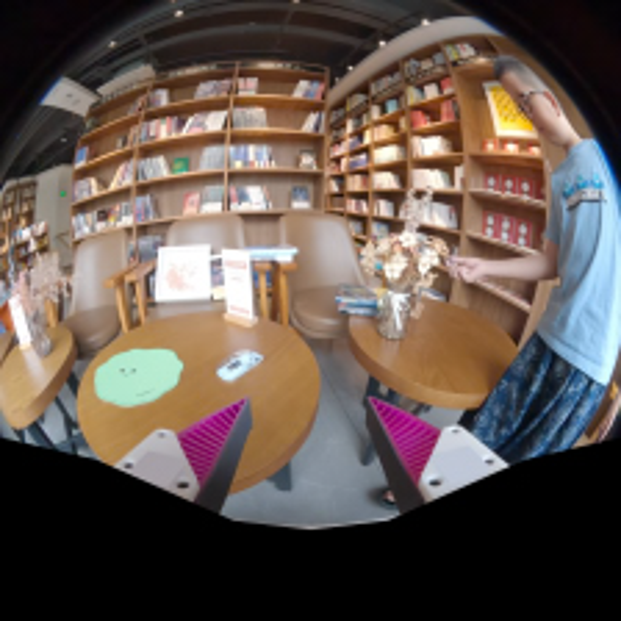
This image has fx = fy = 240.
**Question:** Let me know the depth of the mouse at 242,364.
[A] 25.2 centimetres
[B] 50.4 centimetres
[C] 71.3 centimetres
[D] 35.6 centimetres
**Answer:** B

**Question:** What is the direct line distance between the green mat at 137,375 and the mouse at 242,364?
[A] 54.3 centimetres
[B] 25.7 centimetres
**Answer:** B

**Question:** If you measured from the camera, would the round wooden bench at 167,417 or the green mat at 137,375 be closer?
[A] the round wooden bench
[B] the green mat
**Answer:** A

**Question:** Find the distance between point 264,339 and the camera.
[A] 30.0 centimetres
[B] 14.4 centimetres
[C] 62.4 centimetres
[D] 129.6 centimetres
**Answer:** C

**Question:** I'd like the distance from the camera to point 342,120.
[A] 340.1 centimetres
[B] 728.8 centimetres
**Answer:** A

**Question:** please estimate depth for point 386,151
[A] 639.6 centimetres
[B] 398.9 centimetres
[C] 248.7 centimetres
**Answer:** C

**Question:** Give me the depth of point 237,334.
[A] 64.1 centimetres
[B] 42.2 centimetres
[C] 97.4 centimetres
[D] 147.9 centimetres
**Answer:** A

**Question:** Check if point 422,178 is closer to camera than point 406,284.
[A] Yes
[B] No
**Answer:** B

